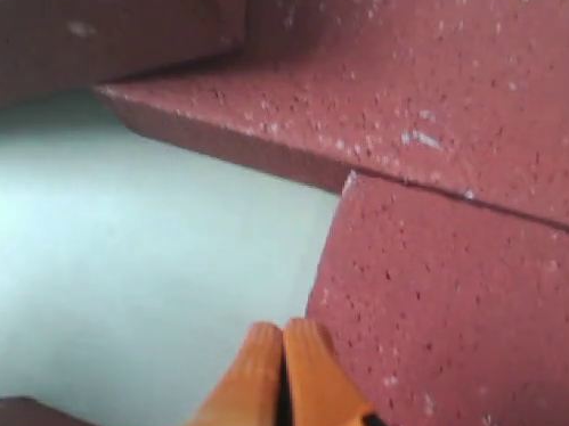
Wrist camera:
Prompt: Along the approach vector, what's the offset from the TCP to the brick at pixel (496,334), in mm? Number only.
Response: 52

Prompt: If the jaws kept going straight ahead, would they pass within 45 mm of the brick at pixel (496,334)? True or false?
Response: False.

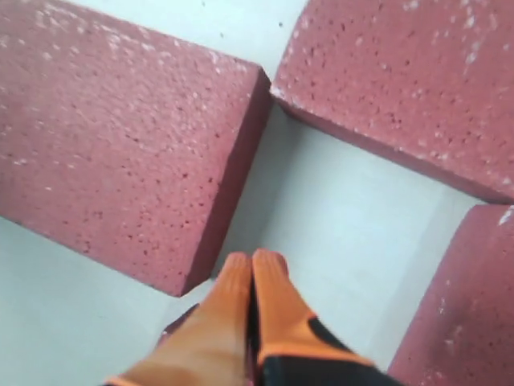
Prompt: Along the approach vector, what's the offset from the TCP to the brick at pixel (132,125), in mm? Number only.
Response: 96

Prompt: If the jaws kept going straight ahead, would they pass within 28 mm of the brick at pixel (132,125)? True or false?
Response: False.

